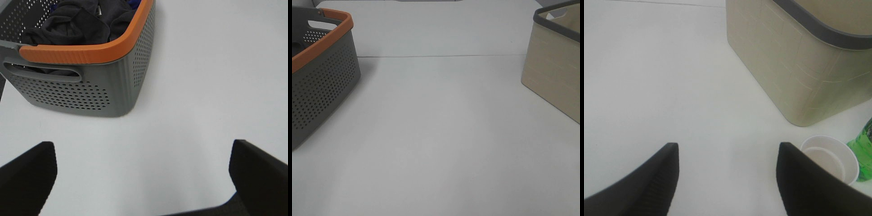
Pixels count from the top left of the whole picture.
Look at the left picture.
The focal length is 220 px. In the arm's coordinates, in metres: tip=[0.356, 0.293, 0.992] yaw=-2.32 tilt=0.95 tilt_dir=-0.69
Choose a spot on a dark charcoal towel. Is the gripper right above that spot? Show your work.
Dark charcoal towel: pixel (78, 22)
Going straight down, the gripper lands at: (152, 213)
Error right in the picture ≈ -0.144 m
Error up in the picture ≈ 0.347 m
Picture right, in the arm's axes = (cos(yaw), sin(yaw)) = (cos(-2.32), sin(-2.32)) = (-0.681, -0.732)
Picture up, in the arm's axes = (-sin(yaw), cos(yaw)) = (0.732, -0.681)
Move = error right × picture right + error up × picture up = -0.144 × (-0.681, -0.732) + 0.347 × (0.732, -0.681) = (0.352, -0.131) m
New position = tip + move = (0.356, 0.293) + (0.352, -0.131) = (0.708, 0.162) m
Length of the move = √(0.352² + (-0.131)²) = 0.376 m
Lined up (within 0.02 m)? 0.376 ≥ 0.02, so no
